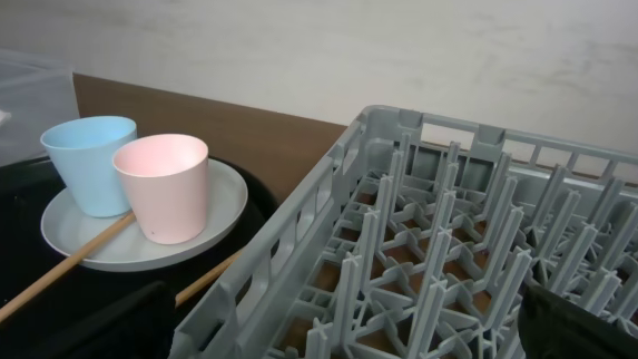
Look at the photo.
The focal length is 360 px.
In this picture, the chopstick seen at <59, 271> is positioned, with respect to the cups seen at <159, 182>, to the left.
Toward the chopstick seen at <59, 271>, the cups seen at <159, 182> must move in the image in this vertical direction: down.
